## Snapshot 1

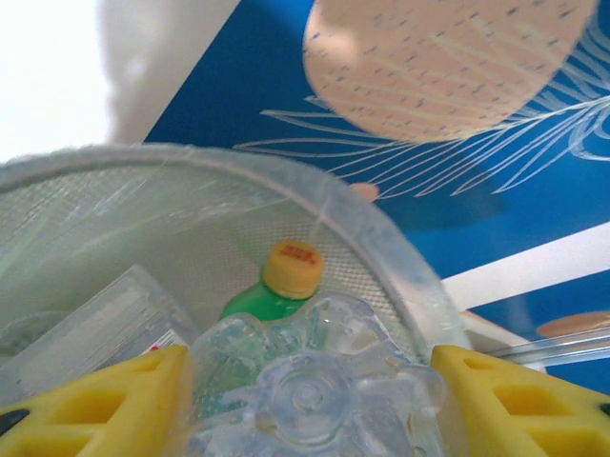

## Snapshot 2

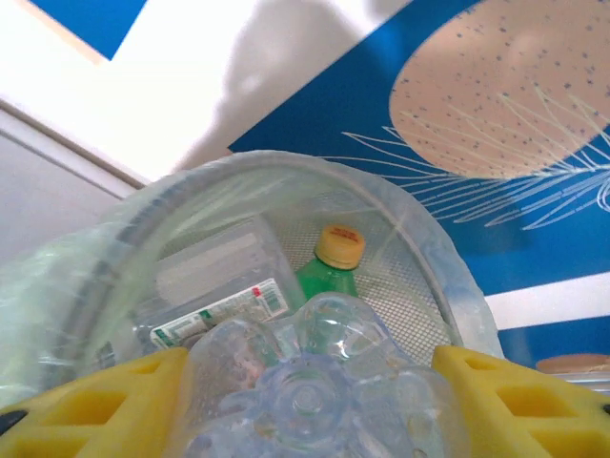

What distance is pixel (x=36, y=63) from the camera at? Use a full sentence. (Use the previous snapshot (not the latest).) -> Pixel (x=36, y=63) has a depth from the camera of 25.6 cm.
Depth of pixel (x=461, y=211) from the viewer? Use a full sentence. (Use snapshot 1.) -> Judging by eye, pixel (x=461, y=211) is 39.0 cm from the camera.
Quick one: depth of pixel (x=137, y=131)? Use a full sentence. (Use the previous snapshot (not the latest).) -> Looking through the camera, pixel (x=137, y=131) is about 30.7 cm away.
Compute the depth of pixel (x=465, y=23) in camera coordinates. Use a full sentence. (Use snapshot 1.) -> Judging by eye, pixel (x=465, y=23) is 22.7 cm from the camera.
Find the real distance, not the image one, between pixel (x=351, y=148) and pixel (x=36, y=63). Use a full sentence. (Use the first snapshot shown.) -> From pixel (x=351, y=148) to pixel (x=36, y=63) it is 23.8 cm.
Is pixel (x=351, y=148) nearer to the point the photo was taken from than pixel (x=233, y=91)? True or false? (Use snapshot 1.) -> false
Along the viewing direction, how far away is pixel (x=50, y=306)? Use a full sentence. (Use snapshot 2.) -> Pixel (x=50, y=306) is at a depth of 10.2 cm.
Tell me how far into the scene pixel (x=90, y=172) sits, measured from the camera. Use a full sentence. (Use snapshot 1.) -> Pixel (x=90, y=172) sits 13.1 cm from the camera.
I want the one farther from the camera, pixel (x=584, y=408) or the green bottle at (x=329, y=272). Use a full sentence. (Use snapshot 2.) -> Between pixel (x=584, y=408) and the green bottle at (x=329, y=272), the more distant from the lens is the green bottle at (x=329, y=272).
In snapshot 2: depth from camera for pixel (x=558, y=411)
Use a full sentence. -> The distance from the camera to pixel (x=558, y=411) is 6.3 cm.
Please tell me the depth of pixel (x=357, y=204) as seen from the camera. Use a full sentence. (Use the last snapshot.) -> Pixel (x=357, y=204) appears at a camera distance of 23.9 cm.
